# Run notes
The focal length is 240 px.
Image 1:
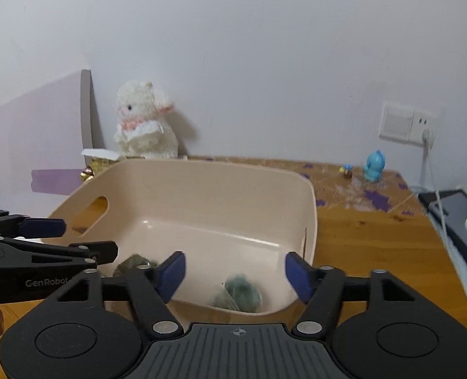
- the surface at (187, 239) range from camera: 369 millimeters
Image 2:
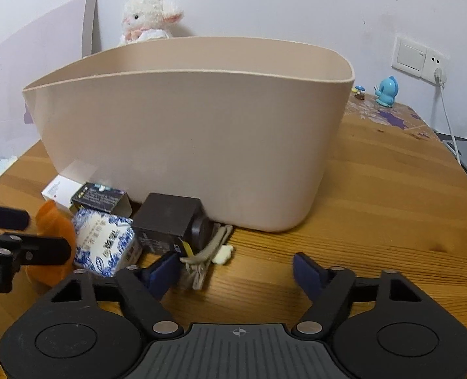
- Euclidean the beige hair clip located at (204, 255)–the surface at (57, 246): 97 millimeters
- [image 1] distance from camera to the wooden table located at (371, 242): 340 millimeters
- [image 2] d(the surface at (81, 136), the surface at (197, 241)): 119 millimeters
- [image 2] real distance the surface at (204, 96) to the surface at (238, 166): 45 millimeters
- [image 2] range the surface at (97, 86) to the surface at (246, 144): 97 millimeters
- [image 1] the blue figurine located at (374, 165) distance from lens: 482 millimeters
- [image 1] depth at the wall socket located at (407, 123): 478 millimeters
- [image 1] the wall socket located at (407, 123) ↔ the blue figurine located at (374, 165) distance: 159 millimeters
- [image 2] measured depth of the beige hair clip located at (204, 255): 153 millimeters
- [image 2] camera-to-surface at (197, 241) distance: 149 millimeters
